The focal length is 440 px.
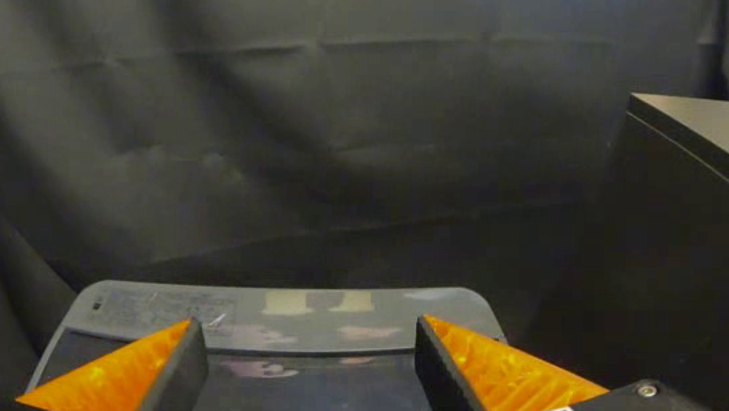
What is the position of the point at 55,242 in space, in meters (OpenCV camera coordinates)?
(-0.525, 0.095, 0.620)

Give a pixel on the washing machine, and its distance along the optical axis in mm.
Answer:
(278, 316), 360 mm

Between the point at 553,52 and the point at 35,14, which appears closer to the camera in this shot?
the point at 35,14

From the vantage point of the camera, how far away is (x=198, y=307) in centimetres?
35.7

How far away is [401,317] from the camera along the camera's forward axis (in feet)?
1.21

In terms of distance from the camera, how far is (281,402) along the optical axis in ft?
0.99

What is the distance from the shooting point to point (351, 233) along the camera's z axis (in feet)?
2.71

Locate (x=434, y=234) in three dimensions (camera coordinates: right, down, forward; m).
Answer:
(0.140, 0.070, 0.873)

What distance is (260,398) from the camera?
0.30 metres

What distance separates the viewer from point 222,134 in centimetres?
66.8

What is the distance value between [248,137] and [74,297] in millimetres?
484

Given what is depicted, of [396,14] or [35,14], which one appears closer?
[35,14]

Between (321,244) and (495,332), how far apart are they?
1.672 feet

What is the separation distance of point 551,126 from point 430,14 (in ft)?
1.16

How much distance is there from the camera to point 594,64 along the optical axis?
0.75m

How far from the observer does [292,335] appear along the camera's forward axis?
34.7 cm

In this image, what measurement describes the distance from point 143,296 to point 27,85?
16.72 inches

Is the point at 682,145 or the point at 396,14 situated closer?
the point at 682,145
